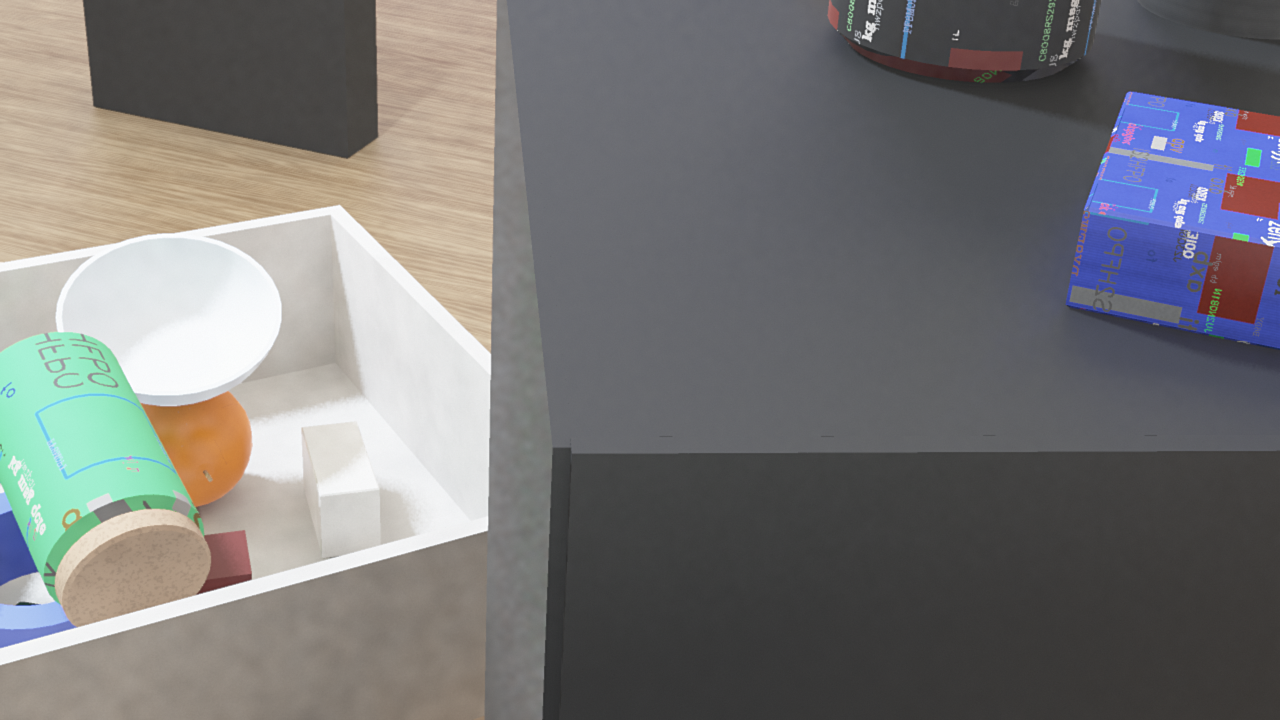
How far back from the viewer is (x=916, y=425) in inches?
13.50

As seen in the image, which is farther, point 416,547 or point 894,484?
point 416,547

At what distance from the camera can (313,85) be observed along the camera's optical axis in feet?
12.691

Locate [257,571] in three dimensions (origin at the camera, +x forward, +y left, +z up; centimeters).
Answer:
(102.4, 22.6, -12.5)

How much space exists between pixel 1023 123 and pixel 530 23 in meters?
0.159

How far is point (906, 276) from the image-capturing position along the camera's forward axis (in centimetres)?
40.3

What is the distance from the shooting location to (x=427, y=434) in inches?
43.95

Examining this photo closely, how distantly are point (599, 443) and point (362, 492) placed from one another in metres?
0.714

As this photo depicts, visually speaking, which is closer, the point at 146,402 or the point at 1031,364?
the point at 1031,364

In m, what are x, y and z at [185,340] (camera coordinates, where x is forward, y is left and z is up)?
(1.065, 0.279, 0.012)

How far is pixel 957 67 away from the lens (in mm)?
517

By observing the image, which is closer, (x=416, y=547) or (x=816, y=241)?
(x=816, y=241)

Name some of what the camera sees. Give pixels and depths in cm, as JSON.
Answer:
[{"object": "bowl", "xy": [175, 314], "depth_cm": 107.7}]

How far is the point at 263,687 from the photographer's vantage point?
841mm

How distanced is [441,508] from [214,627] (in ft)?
0.965

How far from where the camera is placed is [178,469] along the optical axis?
3.391ft

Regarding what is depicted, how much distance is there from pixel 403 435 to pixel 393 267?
115mm

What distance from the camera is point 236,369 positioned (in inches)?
41.29
